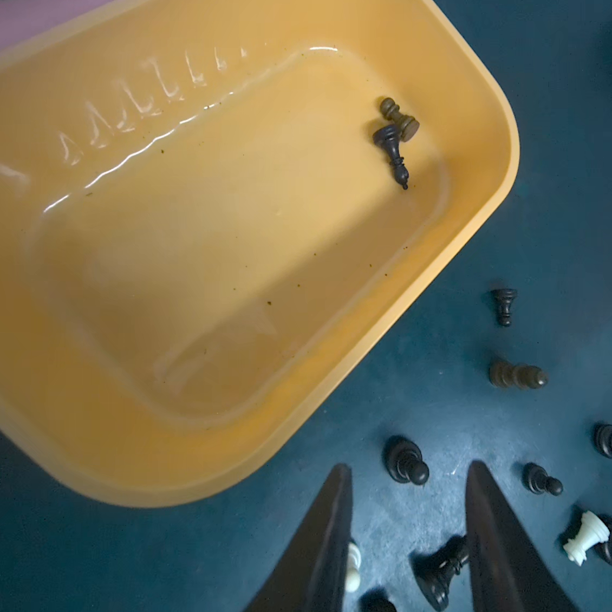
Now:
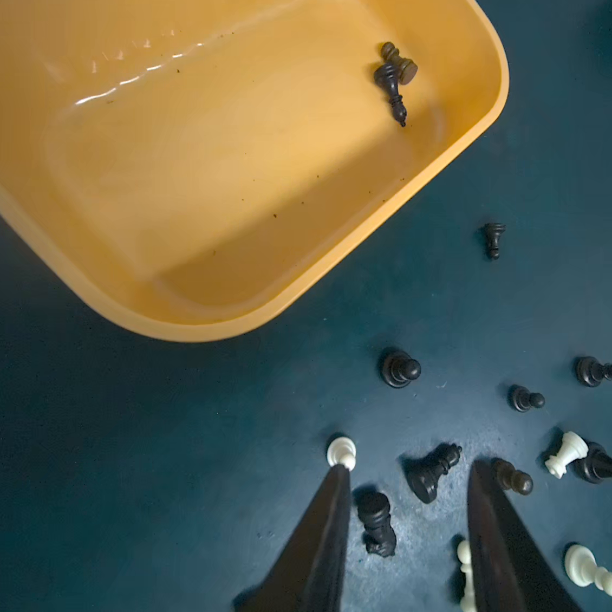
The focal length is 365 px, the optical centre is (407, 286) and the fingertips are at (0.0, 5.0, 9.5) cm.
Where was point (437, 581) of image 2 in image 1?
out of view
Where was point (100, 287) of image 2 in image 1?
[72, 457]
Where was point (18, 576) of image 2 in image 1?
out of view
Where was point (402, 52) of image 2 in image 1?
[402, 108]
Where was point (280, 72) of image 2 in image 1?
[272, 142]
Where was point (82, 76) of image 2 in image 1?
[57, 172]
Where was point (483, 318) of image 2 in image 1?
[494, 392]
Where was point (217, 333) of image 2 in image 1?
[213, 488]
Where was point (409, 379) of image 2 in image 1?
[417, 481]
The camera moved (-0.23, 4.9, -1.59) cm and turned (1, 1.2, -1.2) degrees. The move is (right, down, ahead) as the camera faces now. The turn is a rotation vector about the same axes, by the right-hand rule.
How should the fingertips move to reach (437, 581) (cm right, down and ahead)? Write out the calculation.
In image 1: out of view, so can't triangulate
Depth by eye ~ 20.8 cm
Right of the camera ~ 1.7 cm
Down from the camera ~ 15.8 cm
From the fingertips = (right, down, depth) - fingertips = (1.7, 15.8, 20.8) - (0.0, 5.0, 9.5) = (1.7, 10.8, 11.3) cm
Between the fingers? no
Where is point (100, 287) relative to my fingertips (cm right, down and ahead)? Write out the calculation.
In image 1: (72, 457)
Lens distortion: small
Corrected for the turn = (72, 457) rotated by (-1, -1.2, 1.2) degrees = (51, 461)
Parallax in y = 461 - 287 = 174 px
Pixels from centre = 461 - 286 = 175 px
Depth = (focal length * move down - pixels from centre * move ahead) / parallax = (365 * 4.9 - 175 * (-1.59)) / 174 = (1788.5 - (-278.25)) / 174 = 2066.75 / 174 = 11.9 cm
Right of the camera = (x - centre x) * depth / focal length = (100 - 407) * 11.9 / 365 = -10.0 cm
Down from the camera = (y - centre y) * depth / focal length = (287 - 286) * 11.9 / 365 = 0.0 cm
From the fingertips = (right, down, depth) - fingertips = (-10.0, 0.0, 11.9) - (0.0, 5.0, 9.5) = (-10.0, -5.0, 2.4) cm
Between the fingers? no
